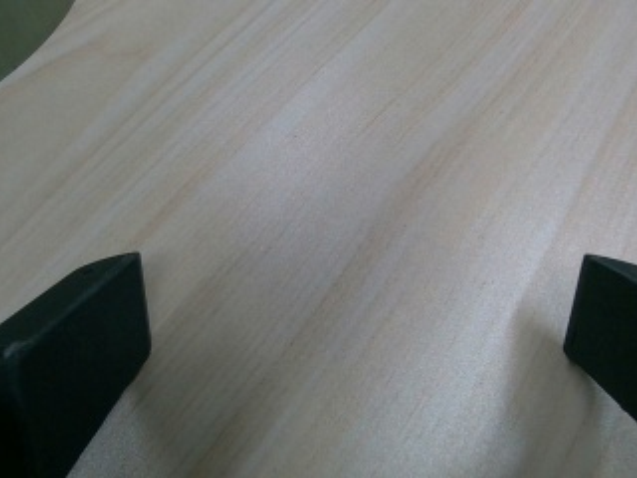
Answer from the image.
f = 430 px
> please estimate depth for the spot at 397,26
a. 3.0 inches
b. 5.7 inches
b. 5.7 inches
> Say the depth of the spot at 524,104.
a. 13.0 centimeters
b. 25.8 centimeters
a. 13.0 centimeters
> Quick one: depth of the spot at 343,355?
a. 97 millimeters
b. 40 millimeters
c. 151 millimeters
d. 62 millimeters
a. 97 millimeters
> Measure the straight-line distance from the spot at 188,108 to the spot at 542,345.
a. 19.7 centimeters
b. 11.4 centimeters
b. 11.4 centimeters
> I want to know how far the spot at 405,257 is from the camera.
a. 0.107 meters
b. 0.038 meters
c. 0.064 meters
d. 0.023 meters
a. 0.107 meters
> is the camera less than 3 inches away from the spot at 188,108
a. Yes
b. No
b. No
